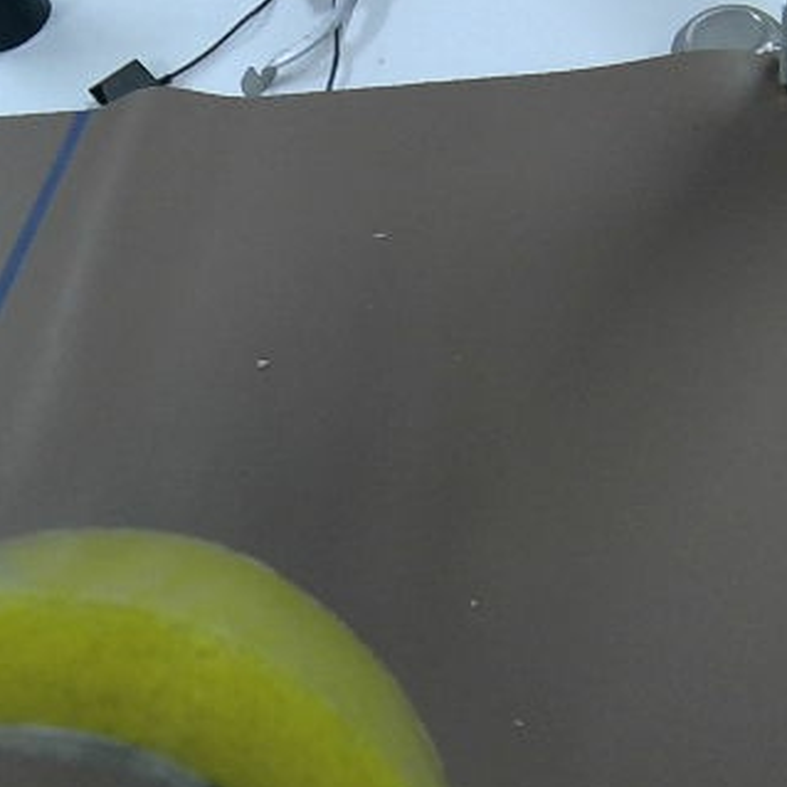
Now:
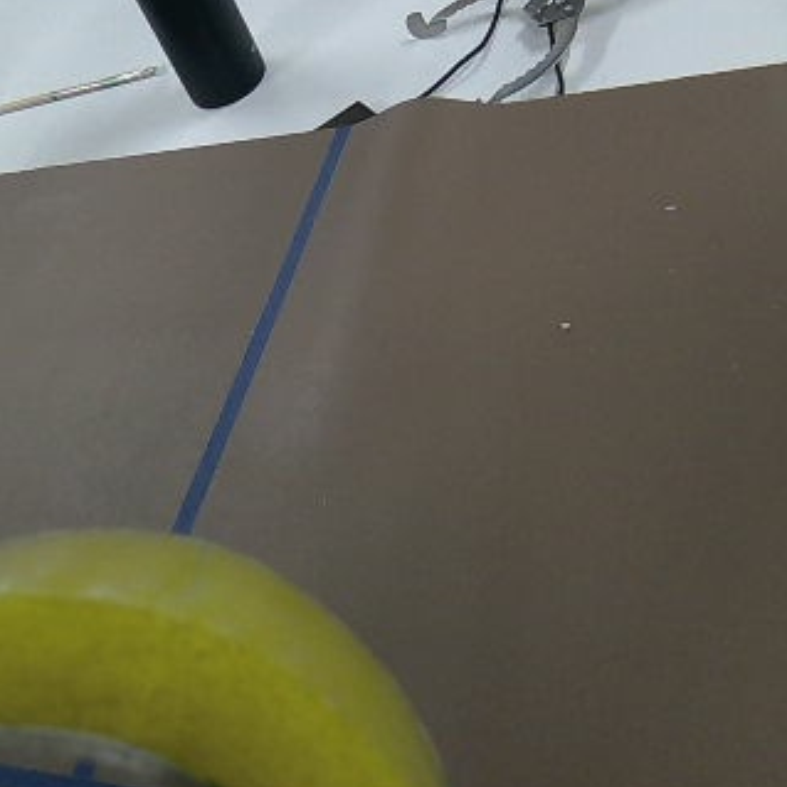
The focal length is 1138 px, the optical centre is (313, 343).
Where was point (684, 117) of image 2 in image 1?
[413, 128]
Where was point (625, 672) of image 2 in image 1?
hidden
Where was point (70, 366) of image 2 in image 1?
out of view
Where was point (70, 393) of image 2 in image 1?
out of view
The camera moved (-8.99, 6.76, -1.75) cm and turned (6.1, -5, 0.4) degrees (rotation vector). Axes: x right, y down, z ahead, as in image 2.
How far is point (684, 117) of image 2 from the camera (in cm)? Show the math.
Match in image 1: (413, 128)
Lens distortion: small
With the camera's turn undone = (413, 128) rotated by (-6.1, 5, -0.4) degrees = (511, 249)
Parallax in x = 511 - 684 = -173 px
Pixels from centre = 511 - 313 = 198 px
Depth = (focal length · move right - pixels from centre · move ahead) / parallax = (1138 · (-8.99) - 198 · (-1.75)) / (-173) = (-10230.62 - (-346.5)) / (-173) = -9884.12 / (-173) = 57.1 cm
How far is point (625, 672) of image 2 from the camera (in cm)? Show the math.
Match in image 1: hidden, so can't triangulate
Depth ≈ 39.2 cm
